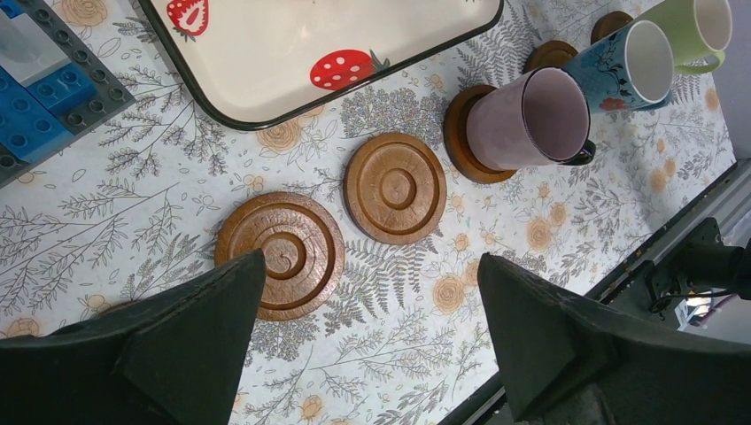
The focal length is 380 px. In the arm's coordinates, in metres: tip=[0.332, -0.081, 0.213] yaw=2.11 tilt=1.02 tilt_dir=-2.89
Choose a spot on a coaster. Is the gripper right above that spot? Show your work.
Coaster: at (280, 223)
Spot straight below the gripper: (280, 254)
Offset right in the image ≈ -0.002 m
Offset up in the image ≈ 0.027 m
Image right, in the arm's axes = (cos(yaw), sin(yaw)) = (cos(2.11), sin(2.11)) = (-0.513, 0.858)
Image up, in the arm's axes = (-sin(yaw), cos(yaw)) = (-0.858, -0.513)
Move = offset right × image right + offset up × image up = -0.002 × (-0.513, 0.858) + 0.027 × (-0.858, -0.513) = (-0.022, -0.016) m
Goal = tip + move = (0.332, -0.081) + (-0.022, -0.016) = (0.310, -0.097) m
Distance to move = √((-0.022)² + (-0.016)²) = 0.027 m
Lined up (within 0.02 m)? 0.027 ≥ 0.02, so no
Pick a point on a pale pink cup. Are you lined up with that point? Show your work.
Pale pink cup: at (536, 101)
Spot straight below the gripper: (280, 254)
Offset right in the image ≈ 0.240 m
Offset up in the image ≈ 0.154 m
Image right, in the arm's axes = (cos(yaw), sin(yaw)) = (cos(2.11), sin(2.11)) = (-0.513, 0.858)
Image up, in the arm's axes = (-sin(yaw), cos(yaw)) = (-0.858, -0.513)
Move = offset right × image right + offset up × image up = 0.240 × (-0.513, 0.858) + 0.154 × (-0.858, -0.513) = (-0.255, 0.127) m
Goal = tip + move = (0.332, -0.081) + (-0.255, 0.127) = (0.077, 0.046) m
Distance to move = √((-0.255)² + 0.127²) = 0.285 m
Lined up (within 0.02 m)? 0.285 ≥ 0.02, so no
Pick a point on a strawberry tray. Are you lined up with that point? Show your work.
Strawberry tray: at (269, 57)
Spot straight below the gripper: (280, 254)
Offset right in the image ≈ -0.014 m
Offset up in the image ≈ 0.171 m
Image right, in the arm's axes = (cos(yaw), sin(yaw)) = (cos(2.11), sin(2.11)) = (-0.513, 0.858)
Image up, in the arm's axes = (-sin(yaw), cos(yaw)) = (-0.858, -0.513)
Move = offset right × image right + offset up × image up = -0.014 × (-0.513, 0.858) + 0.171 × (-0.858, -0.513) = (-0.140, -0.100) m
Goal = tip + move = (0.332, -0.081) + (-0.140, -0.100) = (0.192, -0.181) m
Distance to move = √((-0.140)² + (-0.100)²) = 0.172 m
Lined up (within 0.02 m)? 0.172 ≥ 0.02, so no
